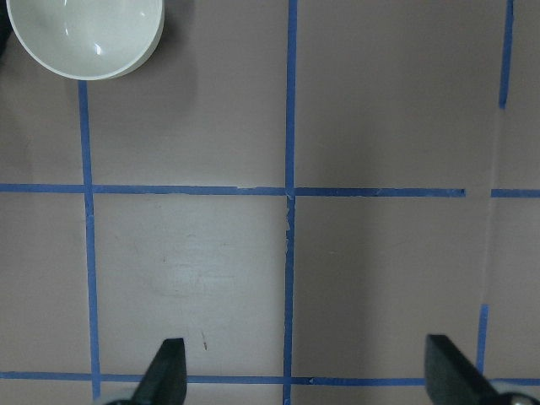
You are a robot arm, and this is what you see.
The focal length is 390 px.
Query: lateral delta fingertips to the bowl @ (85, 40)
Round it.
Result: 0.22 m left to line up with the bowl @ (85, 40).
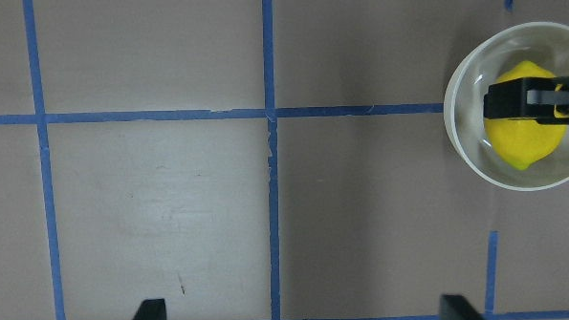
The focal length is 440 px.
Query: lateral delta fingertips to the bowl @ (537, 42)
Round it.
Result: 0.24 m right to line up with the bowl @ (537, 42).
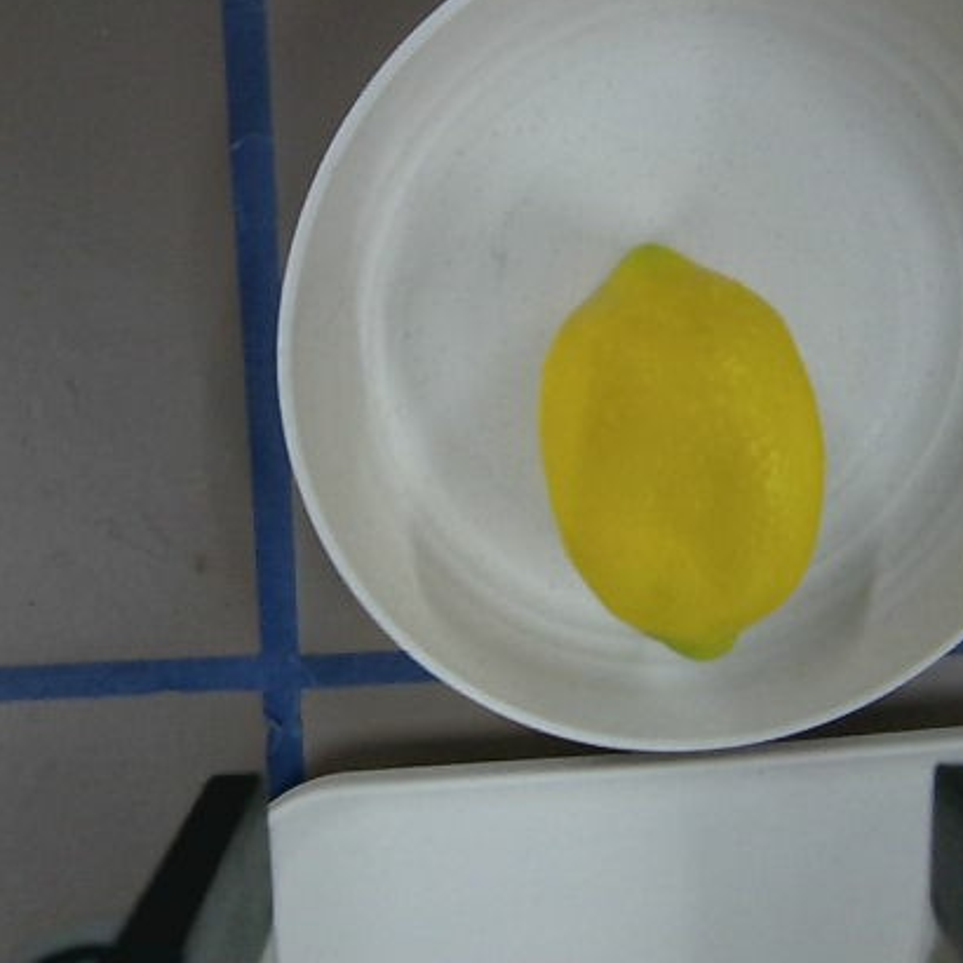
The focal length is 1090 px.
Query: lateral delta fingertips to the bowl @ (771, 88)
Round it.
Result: 0.05 m right to line up with the bowl @ (771, 88).
